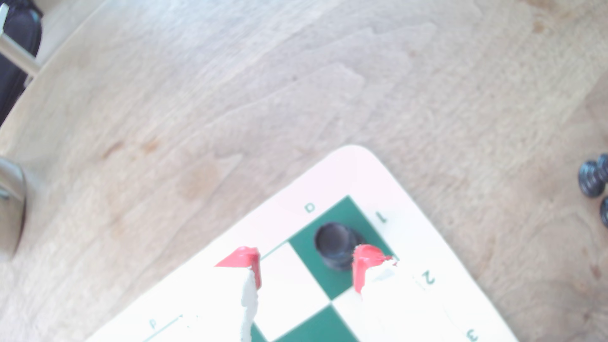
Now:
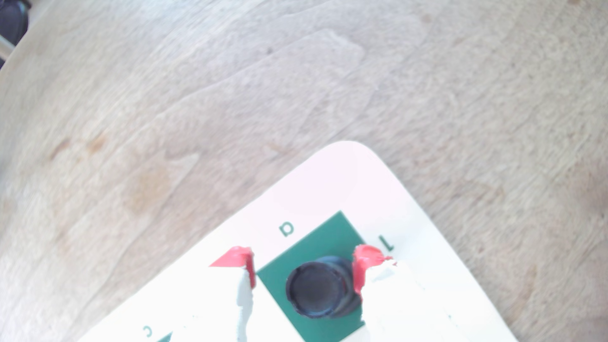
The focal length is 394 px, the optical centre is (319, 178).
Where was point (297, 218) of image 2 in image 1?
[317, 199]
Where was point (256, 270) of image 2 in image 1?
[287, 238]
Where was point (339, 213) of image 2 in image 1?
[347, 196]
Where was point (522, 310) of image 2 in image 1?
[485, 269]
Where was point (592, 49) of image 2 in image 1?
[549, 70]
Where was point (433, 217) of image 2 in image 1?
[415, 199]
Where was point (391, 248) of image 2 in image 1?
[385, 220]
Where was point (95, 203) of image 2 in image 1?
[151, 193]
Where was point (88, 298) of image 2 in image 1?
[141, 270]
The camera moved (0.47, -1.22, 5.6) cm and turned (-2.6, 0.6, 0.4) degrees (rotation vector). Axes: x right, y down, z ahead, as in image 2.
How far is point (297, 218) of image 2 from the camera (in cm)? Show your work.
Match in image 1: (317, 199)
Lens distortion: small
With the camera's turn undone = (317, 199) rotated by (2.6, -0.6, -0.4) degrees = (313, 181)
Disparity in y = 181 - 218 = -37 px
Pixels from centre = 181 - 178 = 3 px
Depth = (focal length * move down - pixels from centre * move ahead) / disparity = (394 * (-1.22) - 3 * 5.6) / (-37) = (-480.68 - 16.8) / (-37) = -497.48 / (-37) = 13.4 cm
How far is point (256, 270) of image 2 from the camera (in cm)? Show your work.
Match in image 1: (287, 238)
Lens distortion: small
With the camera's turn undone = (287, 238) rotated by (2.6, -0.6, -0.4) degrees = (283, 220)
Disparity in y = 220 - 270 = -50 px
Pixels from centre = 220 - 178 = 42 px
Depth = (focal length * move down - pixels from centre * move ahead) / disparity = (394 * (-1.22) - 42 * 5.6) / (-50) = (-480.68 - 235.2) / (-50) = -715.88 / (-50) = 14.3 cm
